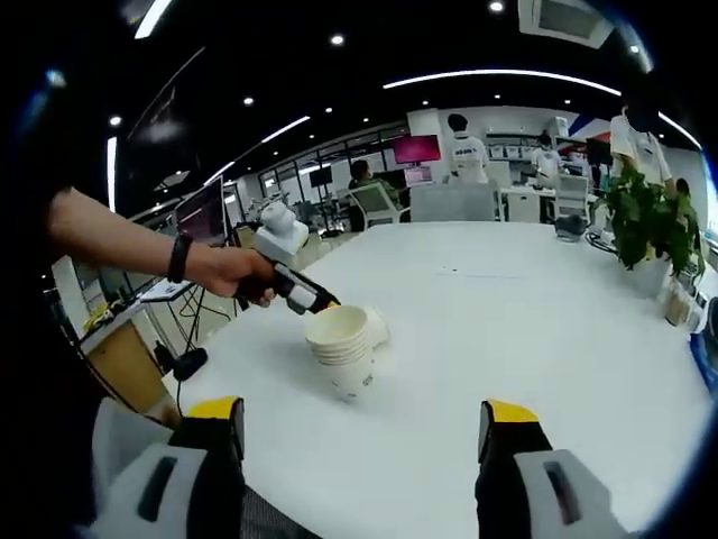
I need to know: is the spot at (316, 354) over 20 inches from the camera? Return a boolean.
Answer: false
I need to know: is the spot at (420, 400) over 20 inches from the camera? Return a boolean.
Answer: false
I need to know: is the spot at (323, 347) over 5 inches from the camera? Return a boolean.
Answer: true
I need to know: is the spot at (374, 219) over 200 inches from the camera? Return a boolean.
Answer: false
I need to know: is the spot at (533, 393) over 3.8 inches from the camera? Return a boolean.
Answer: true
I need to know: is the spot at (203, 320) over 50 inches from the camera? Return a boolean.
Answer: true
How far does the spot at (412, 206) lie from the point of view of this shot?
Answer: around 46.2 inches
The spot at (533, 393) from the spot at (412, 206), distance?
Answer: around 43.8 inches
